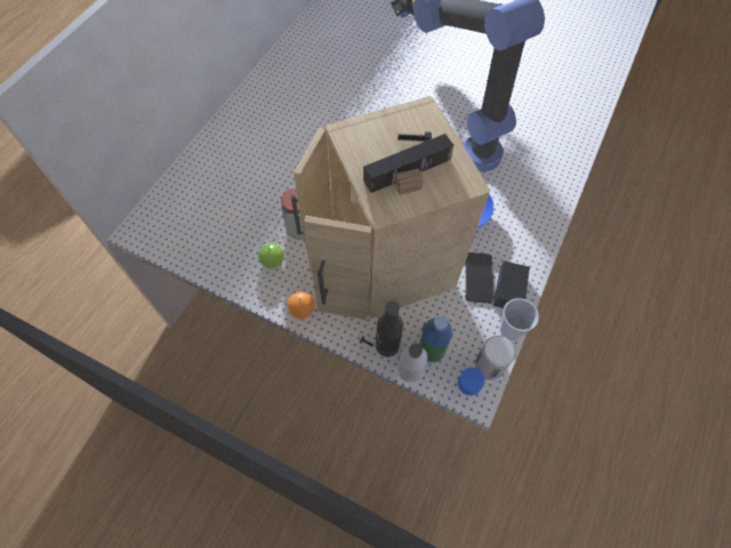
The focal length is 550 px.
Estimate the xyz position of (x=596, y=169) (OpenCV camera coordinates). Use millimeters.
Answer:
(1008, -455, 2376)

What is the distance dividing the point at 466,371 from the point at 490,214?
45.3cm

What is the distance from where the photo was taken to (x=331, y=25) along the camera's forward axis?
6.224 feet

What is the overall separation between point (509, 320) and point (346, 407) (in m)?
0.742

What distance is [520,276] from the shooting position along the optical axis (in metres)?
1.385

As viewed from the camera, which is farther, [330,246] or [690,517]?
[690,517]

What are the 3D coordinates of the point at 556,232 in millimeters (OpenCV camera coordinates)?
(530, -115, 1510)

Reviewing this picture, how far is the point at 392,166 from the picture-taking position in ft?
3.364

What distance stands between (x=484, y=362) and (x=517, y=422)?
733mm

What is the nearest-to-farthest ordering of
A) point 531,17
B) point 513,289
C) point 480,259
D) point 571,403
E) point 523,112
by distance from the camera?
point 531,17, point 513,289, point 480,259, point 523,112, point 571,403

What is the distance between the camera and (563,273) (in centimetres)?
213.3

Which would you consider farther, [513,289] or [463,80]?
[463,80]

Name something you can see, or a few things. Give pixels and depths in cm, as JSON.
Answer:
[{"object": "block", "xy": [409, 182], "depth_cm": 102.4}, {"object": "phone", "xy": [479, 277], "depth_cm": 143.1}, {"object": "bottle", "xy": [388, 330], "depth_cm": 120.0}, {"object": "cup", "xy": [519, 319], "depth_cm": 136.8}]

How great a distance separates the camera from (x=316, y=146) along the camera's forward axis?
111.2 cm

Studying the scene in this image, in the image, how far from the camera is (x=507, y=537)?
1.695m

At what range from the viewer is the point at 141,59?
1325 mm

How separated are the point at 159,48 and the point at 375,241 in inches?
31.42

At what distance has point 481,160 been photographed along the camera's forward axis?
1581mm
